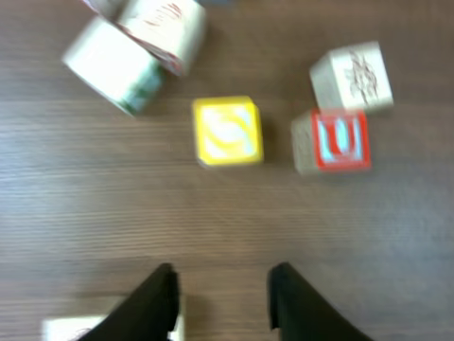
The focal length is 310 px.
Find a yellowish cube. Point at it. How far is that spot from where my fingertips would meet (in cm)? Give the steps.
Where the fingertips would meet: at (224, 279), depth: about 9.5 cm
Yellowish cube: at (225, 116), depth: about 15.3 cm
Ahead = object depth - fingertip depth = 15.3 - 9.5 = 5.8 cm
Right of the fingertips: about 0.0 cm
Down from the fingertips: about -6.0 cm
Straight-line distance = sqrt(ahead^2 + right^2 + down^2) = sqrt(5.8^2 + 0.0^2 + (-6.0)^2) = 8.3 cm
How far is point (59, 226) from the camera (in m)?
0.17
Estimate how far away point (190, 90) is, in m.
0.18
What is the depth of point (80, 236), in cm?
17.2
